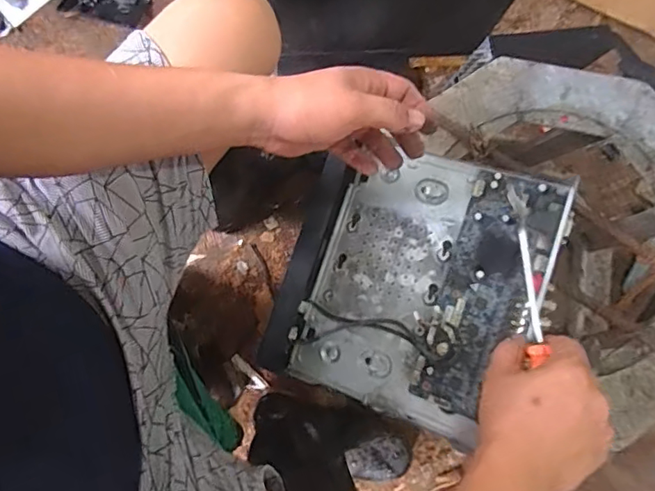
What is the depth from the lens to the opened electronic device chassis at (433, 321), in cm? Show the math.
Edge pixels: (464, 162), (372, 410)
True size across the line of sight ≈ 25.3 cm
Size in pixels = √((464 - 372)² + (410 - 162)²) = 265 px
Focal length ≈ 520 px
Depth = focal length × true size / size in pixels = 520 × 25.3 / 265 = 49.6 cm
